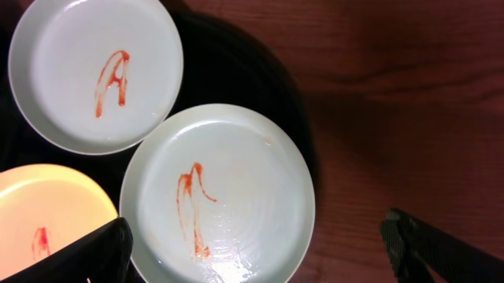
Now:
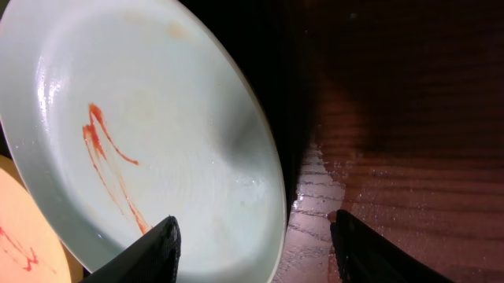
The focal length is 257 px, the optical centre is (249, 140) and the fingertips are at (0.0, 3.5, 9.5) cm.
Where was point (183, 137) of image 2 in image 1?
[256, 194]
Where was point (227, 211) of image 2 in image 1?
[267, 234]
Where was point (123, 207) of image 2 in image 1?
[187, 232]
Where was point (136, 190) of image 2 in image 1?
[205, 219]
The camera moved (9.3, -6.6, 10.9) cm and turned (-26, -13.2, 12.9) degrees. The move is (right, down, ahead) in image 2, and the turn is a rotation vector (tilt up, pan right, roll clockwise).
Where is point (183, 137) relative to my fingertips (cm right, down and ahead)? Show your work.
Same point in image 1: (256, 194)
Lens distortion: small
With the camera's turn undone = (256, 194) rotated by (26, 13.2, -12.9) degrees = (317, 65)
Shift in x = 317 - 183 = 134 px
Pixels from centre = 317 - 249 = 68 px
Depth = (focal length * move right - pixels from centre * move ahead) / shift = (257 * 9.3 - 68 * 10.9) / 134 = (2390.1 - 741.2) / 134 = 1648.9 / 134 = 12.3 cm
Right of the camera = (x - centre x) * depth / focal length = (183 - 249) * 12.3 / 257 = -3.2 cm
Down from the camera = (y - centre y) * depth / focal length = (137 - 140) * 12.3 / 257 = -0.1 cm
From the fingertips = (right, down, depth) - fingertips = (-3.2, -0.1, 12.3) - (0.0, 3.5, 9.5) = (-3.2, -3.6, 2.8) cm
Between the fingers? no
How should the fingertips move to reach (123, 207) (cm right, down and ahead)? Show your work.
Same point in image 1: (187, 232)
Lens distortion: small
With the camera's turn undone = (187, 232) rotated by (26, 13.2, -12.9) degrees = (257, 115)
Shift in x = 257 - 123 = 134 px
Pixels from centre = 257 - 249 = 8 px
Depth = (focal length * move right - pixels from centre * move ahead) / shift = (257 * 9.3 - 8 * 10.9) / 134 = (2390.1 - 87.2) / 134 = 2302.9 / 134 = 17.2 cm
Right of the camera: about -8.6 cm
Down from the camera: about 4.5 cm
From the fingertips = (right, down, depth) - fingertips = (-8.6, 4.5, 17.2) - (0.0, 3.5, 9.5) = (-8.6, 1.0, 7.7) cm
Between the fingers? no
